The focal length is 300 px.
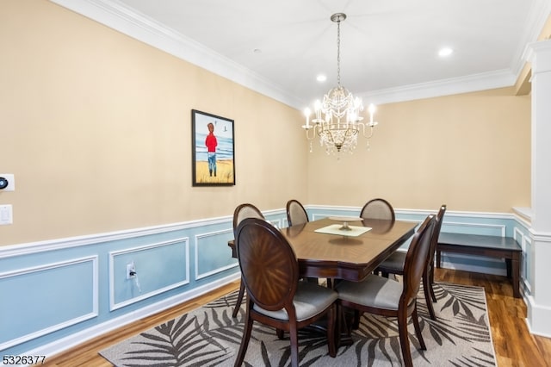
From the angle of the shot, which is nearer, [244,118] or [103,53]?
[103,53]

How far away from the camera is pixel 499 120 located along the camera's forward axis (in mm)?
3891

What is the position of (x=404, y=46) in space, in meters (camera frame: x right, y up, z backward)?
(1.36, 1.44, -3.13)

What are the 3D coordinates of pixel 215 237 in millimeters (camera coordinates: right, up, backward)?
(-684, -615, -3387)

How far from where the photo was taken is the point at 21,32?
6.34ft

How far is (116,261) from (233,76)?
241cm

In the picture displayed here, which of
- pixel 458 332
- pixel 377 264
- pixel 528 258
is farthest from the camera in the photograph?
pixel 528 258

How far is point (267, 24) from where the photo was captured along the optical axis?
2.69m

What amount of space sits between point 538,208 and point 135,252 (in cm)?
333

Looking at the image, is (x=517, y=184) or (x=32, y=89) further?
(x=517, y=184)

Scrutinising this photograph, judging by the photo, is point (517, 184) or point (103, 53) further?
point (517, 184)

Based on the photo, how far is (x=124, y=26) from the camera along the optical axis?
8.18 feet

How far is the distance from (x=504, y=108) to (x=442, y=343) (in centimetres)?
326

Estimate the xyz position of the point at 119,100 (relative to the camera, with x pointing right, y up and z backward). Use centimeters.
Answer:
(-130, 69, -247)

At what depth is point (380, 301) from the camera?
6.10 ft

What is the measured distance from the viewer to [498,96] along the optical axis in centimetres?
390

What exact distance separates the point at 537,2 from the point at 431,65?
4.37ft

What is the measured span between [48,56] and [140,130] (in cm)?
80

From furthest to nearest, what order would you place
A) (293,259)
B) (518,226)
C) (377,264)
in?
(518,226) > (377,264) > (293,259)

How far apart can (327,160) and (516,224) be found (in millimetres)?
2724

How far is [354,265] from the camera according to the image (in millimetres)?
1649

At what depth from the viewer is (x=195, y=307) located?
288 cm

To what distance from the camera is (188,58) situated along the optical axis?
120 inches
